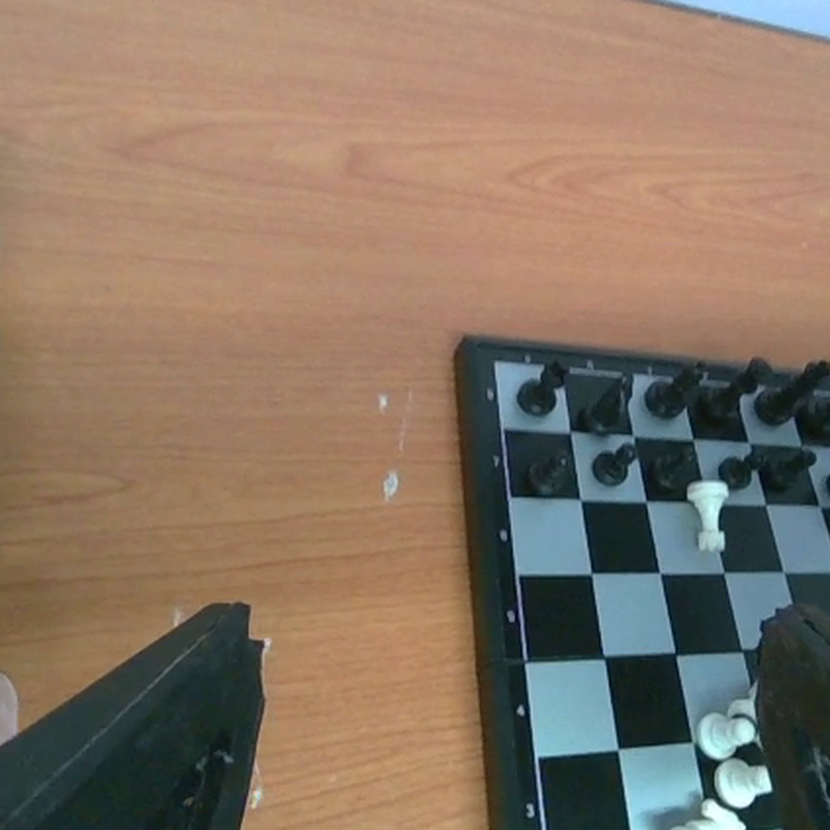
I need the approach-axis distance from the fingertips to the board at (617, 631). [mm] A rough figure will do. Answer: 159
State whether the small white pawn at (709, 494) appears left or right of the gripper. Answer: right
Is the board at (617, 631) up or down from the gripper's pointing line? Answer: down
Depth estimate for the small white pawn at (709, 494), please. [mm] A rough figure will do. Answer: 330
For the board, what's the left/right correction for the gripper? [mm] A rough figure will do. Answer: 43 right
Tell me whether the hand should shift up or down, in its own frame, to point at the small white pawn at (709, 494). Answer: down
